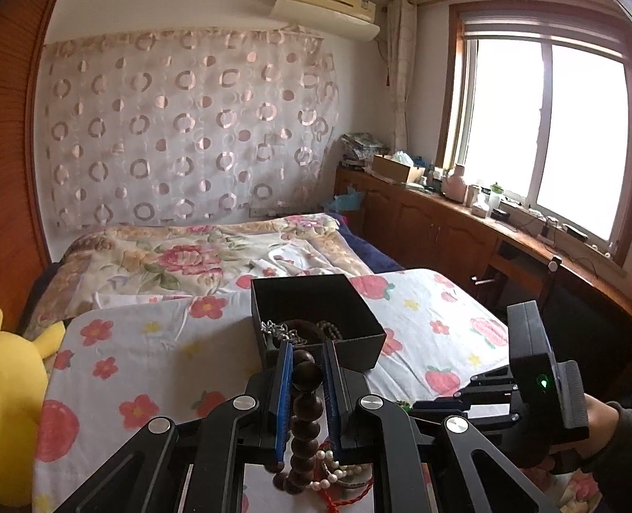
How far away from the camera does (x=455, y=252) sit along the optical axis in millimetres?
1425

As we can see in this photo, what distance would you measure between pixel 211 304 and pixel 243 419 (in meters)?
0.334

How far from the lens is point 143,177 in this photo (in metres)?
1.637

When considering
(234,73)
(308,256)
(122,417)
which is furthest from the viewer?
(234,73)

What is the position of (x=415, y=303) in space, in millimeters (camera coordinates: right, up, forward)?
(168, -77, 439)

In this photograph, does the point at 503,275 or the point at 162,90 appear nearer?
the point at 503,275

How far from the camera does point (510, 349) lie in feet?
0.473

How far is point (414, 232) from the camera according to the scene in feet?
5.534

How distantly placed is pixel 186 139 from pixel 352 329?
1889 millimetres

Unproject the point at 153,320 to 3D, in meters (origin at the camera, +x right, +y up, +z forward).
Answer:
(-0.220, -0.083, 0.322)

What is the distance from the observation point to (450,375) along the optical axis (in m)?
0.297

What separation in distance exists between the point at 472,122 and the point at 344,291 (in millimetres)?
2052

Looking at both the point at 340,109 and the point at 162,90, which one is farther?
the point at 340,109

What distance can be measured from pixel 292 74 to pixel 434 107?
1111mm

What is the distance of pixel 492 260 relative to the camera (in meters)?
1.217

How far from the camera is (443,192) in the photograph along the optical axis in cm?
171.9

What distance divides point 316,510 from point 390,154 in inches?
91.81

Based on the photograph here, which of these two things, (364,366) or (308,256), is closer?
(364,366)

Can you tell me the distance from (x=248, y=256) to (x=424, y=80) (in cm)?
197.3

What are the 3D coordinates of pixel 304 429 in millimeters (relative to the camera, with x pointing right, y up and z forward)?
(-5, -74, 103)

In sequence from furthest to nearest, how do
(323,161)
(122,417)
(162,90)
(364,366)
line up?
(323,161), (162,90), (364,366), (122,417)

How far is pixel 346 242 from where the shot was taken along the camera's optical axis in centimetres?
134.5

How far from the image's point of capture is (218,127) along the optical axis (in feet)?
5.758
